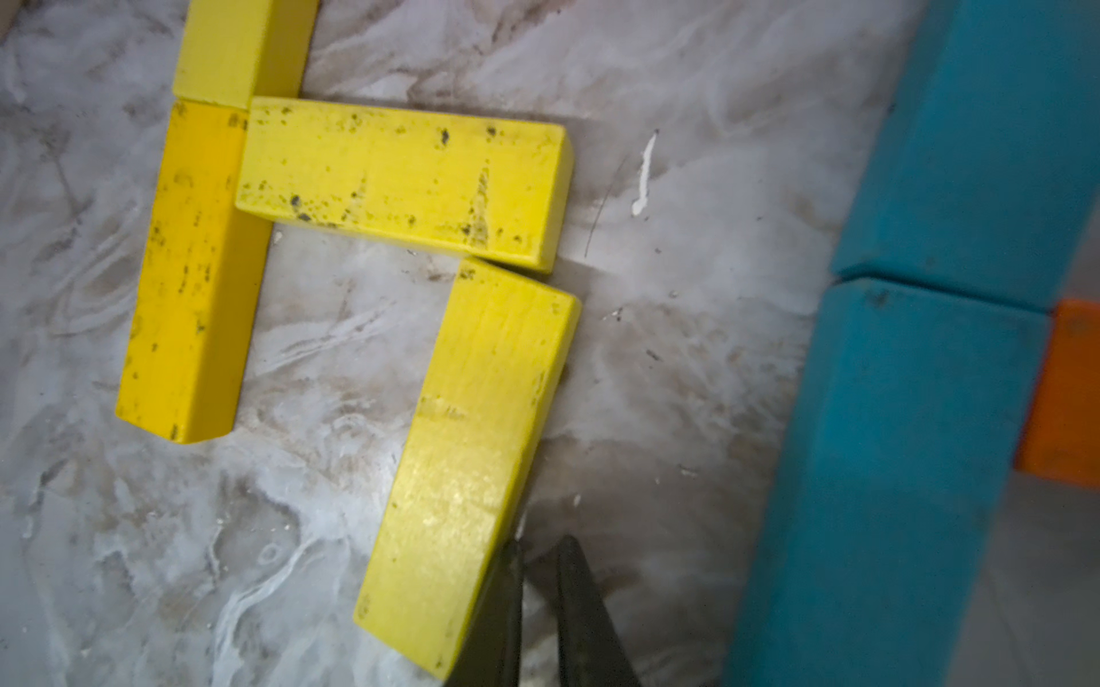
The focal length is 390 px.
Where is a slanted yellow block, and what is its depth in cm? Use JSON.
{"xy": [208, 241], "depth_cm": 10.8}
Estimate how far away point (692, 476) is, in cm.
9.1
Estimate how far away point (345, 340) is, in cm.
11.4
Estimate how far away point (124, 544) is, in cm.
13.4
